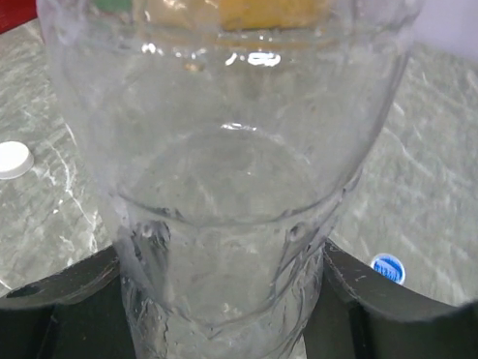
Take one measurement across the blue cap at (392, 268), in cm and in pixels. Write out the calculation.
Physical size ≈ 2.7 cm
Edge pixels: (375, 258), (405, 276)
Size in pixels = √((405 - 375)² + (276 - 258)²) = 35 px
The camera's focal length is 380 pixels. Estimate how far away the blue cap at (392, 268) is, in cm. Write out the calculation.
Depth = focal length · physical size / size in pixels = 380 · 2.7 / 35 = 29.3 cm
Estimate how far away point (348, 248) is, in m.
0.340
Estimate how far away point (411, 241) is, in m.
0.350
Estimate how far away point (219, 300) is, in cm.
9.7
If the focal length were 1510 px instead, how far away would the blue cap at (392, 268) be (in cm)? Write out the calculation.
Depth = focal length · physical size / size in pixels = 1510 · 2.7 / 35 = 116.5 cm
